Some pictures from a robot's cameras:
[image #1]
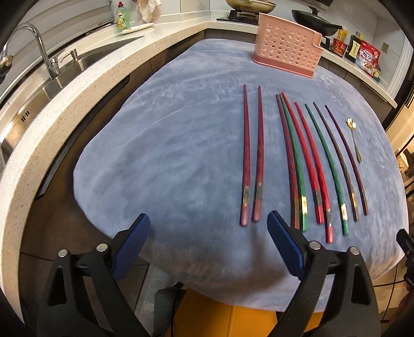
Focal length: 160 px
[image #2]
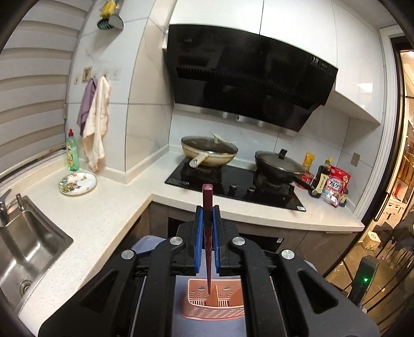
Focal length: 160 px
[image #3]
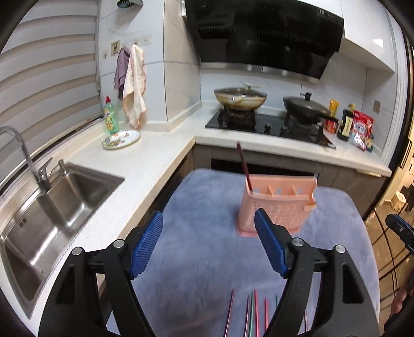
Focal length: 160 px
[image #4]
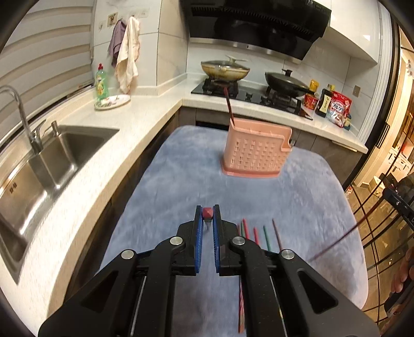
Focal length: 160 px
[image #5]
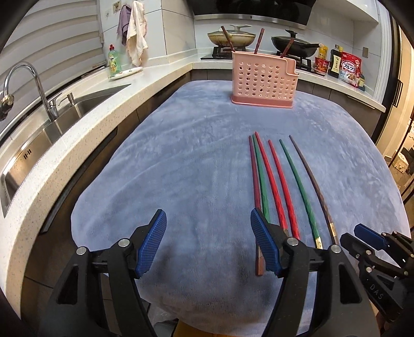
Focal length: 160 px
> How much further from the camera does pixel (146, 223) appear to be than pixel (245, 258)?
32 mm
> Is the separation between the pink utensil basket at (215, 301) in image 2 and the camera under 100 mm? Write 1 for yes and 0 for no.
0
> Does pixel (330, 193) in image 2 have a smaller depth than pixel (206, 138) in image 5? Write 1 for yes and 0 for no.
0
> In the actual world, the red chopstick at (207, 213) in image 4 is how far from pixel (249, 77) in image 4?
1320 mm
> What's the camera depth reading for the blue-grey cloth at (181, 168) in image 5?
245 mm
